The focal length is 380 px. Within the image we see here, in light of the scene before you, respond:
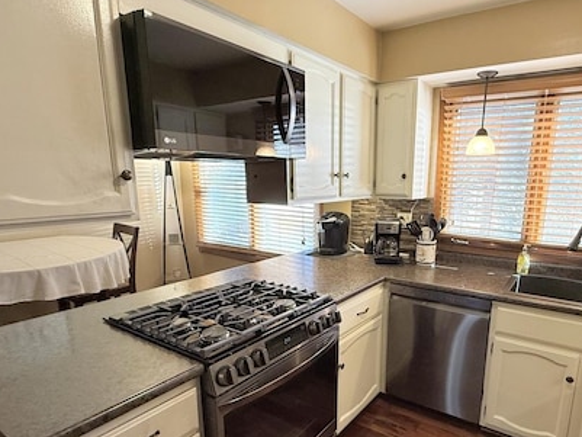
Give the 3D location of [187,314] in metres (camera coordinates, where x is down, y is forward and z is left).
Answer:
(0.38, 1.50, 0.38)

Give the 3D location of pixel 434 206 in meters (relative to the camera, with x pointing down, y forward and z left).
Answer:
(-0.08, 2.60, -1.04)

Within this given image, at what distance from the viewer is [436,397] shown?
2034 mm

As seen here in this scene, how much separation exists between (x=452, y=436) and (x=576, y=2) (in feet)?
7.72

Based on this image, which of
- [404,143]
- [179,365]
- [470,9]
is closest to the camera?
[179,365]

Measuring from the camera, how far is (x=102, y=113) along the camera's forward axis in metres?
1.32

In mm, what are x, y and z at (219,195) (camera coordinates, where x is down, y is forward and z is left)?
(-198, 3852, 647)

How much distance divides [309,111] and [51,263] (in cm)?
184

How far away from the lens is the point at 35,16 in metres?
1.19

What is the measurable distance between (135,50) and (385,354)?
1.94 meters

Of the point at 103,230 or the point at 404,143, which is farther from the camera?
the point at 103,230

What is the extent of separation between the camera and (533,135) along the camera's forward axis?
7.11ft

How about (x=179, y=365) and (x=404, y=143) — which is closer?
(x=179, y=365)

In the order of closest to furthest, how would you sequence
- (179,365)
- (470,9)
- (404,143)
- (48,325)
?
(179,365), (48,325), (470,9), (404,143)

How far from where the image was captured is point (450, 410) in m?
1.99

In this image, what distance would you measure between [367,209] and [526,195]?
3.58 ft

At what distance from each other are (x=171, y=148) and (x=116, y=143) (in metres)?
0.17

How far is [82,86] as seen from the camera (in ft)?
4.18

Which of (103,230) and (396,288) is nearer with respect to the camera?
(396,288)

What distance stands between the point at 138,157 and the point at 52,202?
35 centimetres

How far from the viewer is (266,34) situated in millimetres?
1848

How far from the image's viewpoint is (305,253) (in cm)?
270

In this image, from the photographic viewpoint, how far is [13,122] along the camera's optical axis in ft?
3.81
